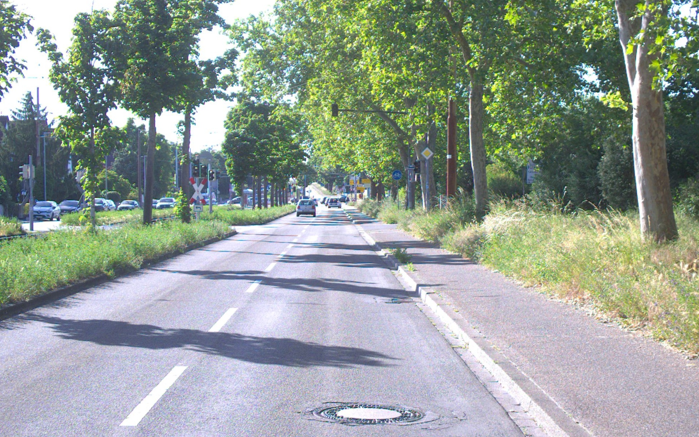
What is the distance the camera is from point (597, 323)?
1435 cm

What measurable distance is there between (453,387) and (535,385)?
0.67 metres

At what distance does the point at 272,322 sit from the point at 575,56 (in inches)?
733

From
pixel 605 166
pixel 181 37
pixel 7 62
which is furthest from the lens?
pixel 605 166

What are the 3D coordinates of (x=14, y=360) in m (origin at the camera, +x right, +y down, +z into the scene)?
(-3.08, 1.30, 11.53)

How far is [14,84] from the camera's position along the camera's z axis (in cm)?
1847

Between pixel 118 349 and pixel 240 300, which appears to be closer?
pixel 118 349

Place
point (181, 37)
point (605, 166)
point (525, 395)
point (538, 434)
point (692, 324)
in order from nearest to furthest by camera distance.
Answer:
1. point (538, 434)
2. point (525, 395)
3. point (692, 324)
4. point (181, 37)
5. point (605, 166)

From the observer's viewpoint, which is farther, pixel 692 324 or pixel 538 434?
pixel 692 324

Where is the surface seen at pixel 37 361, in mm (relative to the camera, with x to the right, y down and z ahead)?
(-2855, 1301, 11496)

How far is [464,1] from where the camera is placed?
1402 inches

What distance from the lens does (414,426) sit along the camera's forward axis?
851 centimetres

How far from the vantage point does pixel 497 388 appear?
10.4m

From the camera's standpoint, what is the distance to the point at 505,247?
82.8 ft

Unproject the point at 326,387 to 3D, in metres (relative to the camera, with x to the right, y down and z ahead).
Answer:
(-0.18, 1.37, 10.21)

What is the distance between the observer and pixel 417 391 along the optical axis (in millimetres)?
10175

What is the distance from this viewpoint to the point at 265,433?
26.7 ft

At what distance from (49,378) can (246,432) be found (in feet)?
9.80

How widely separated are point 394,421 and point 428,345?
4661mm

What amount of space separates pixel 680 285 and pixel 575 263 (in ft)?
14.1

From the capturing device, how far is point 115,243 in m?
25.3

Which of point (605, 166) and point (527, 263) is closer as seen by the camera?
point (527, 263)

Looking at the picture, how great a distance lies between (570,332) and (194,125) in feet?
118
